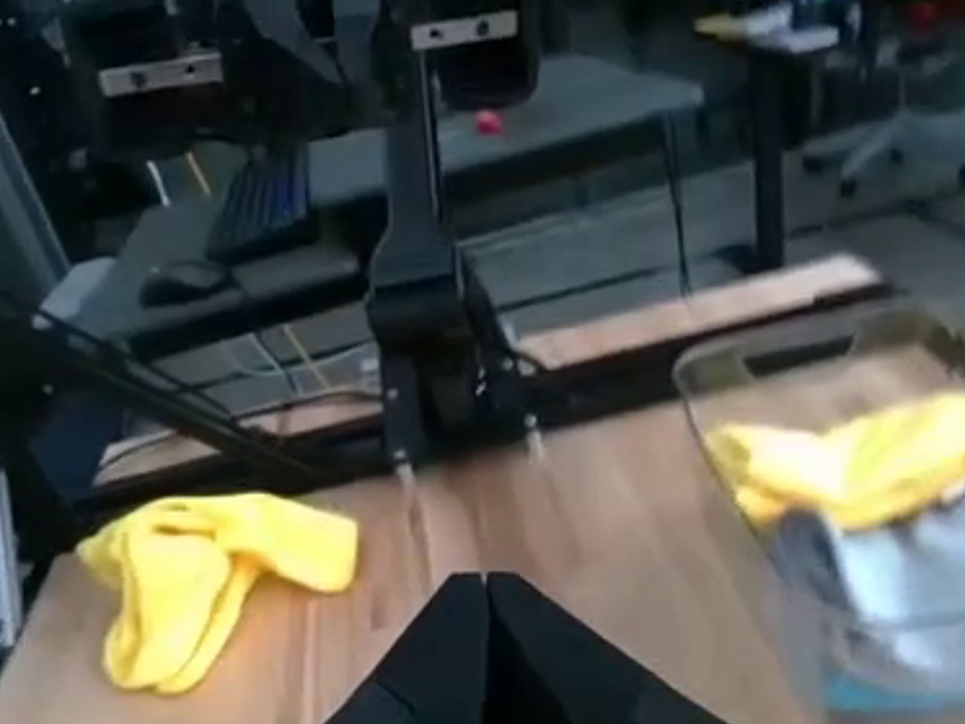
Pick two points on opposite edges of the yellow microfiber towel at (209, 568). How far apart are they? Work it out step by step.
True span ≈ 16.2 cm
Edges: (106, 633), (308, 507)
Span in pixels = √((308 − 106)² + (633 − 507)²) = 238 px
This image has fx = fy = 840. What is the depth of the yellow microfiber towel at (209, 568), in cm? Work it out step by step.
Depth = focal length × true span / span in pixels = 840 × 16.2 / 238 = 57.2 cm
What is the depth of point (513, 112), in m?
1.016
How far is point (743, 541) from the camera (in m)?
0.519
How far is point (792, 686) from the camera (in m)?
0.422
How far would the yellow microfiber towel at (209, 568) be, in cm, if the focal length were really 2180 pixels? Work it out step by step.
Depth = focal length × true span / span in pixels = 2180 × 16.2 / 238 = 148.4 cm
